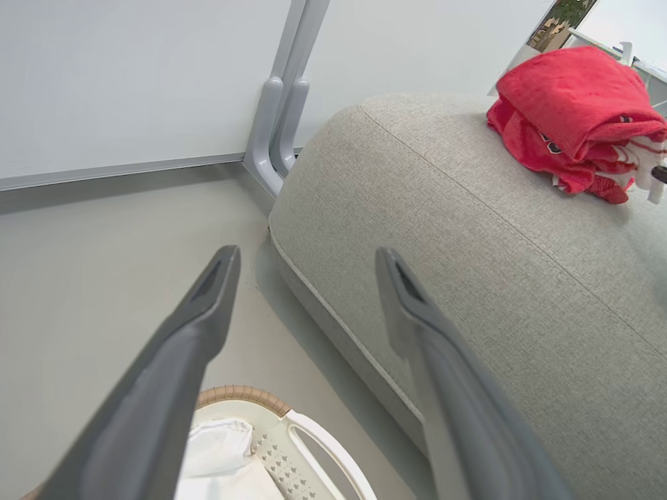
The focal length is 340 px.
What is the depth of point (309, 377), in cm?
48.2
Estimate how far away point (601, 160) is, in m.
0.301
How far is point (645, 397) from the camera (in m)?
0.240
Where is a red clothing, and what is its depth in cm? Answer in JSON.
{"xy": [579, 126], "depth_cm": 27.8}
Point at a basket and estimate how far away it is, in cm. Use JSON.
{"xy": [240, 401], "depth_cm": 28.3}
